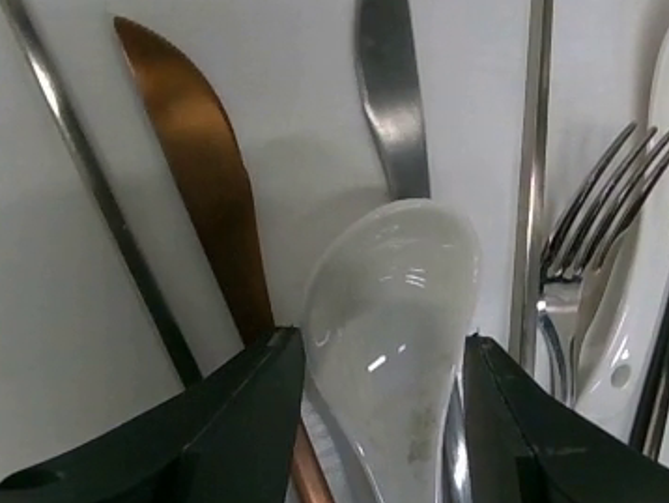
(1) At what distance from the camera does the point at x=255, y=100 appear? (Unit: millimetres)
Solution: approximately 154 mm
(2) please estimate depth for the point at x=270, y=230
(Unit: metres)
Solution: approximately 0.158 m
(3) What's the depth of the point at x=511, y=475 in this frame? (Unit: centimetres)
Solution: approximately 7.8 cm
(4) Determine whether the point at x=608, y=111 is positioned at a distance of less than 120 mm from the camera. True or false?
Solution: false
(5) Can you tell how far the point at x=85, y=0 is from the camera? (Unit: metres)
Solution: approximately 0.139 m
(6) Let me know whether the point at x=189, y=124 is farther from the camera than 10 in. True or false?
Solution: false
